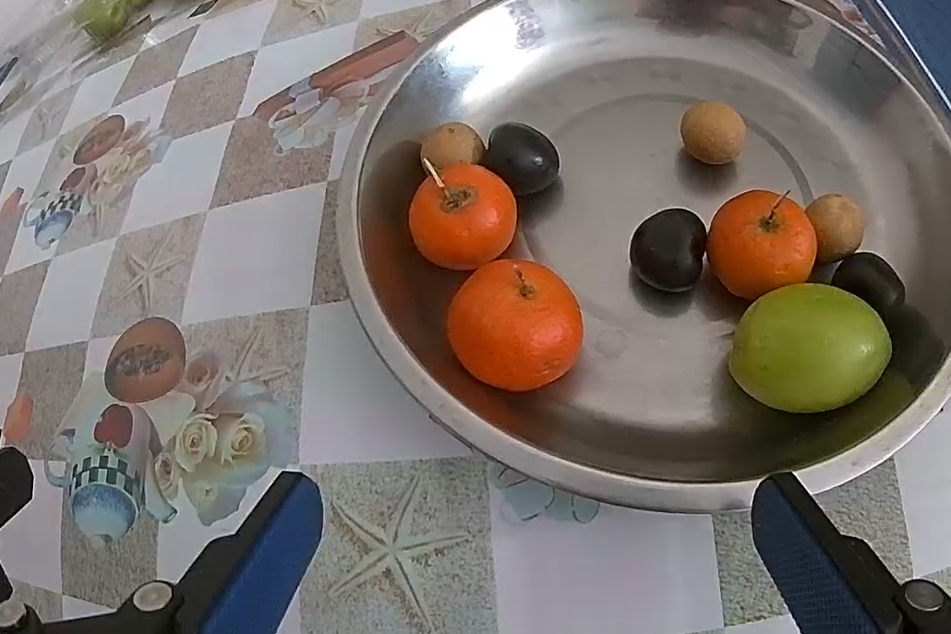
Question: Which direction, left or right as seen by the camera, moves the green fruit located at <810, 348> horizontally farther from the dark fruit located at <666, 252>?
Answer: Right.

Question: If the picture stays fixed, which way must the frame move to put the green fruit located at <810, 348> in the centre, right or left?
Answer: Right.

